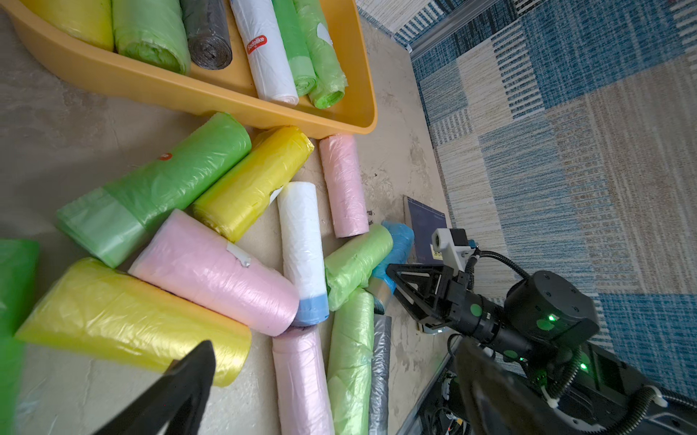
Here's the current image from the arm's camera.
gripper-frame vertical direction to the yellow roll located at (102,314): down
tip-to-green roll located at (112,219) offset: 14.4 cm left, 1.2 cm up, 7.5 cm forward
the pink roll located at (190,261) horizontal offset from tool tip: 10.5 cm left
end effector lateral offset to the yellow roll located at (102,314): 13.6 cm left
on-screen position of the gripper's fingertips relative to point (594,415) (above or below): above
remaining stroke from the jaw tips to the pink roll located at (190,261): 7.8 cm
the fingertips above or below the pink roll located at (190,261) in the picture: below
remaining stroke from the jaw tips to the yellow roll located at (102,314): 3.8 cm
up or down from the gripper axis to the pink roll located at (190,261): down
